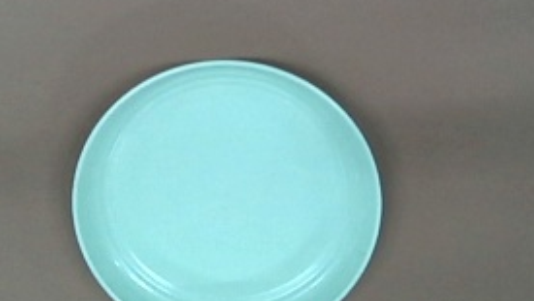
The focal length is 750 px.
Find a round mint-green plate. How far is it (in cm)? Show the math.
Position in the image: (228, 185)
Edges: (74, 202), (381, 202)
Size in the image = 381 - 74 = 307 px
True size ≈ 19.9 cm
Distance = focal length · true size / size in the image = 750 · 19.9 / 307 = 48.6 cm
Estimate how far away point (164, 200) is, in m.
0.502
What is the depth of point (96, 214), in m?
0.497
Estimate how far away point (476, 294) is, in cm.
52.0
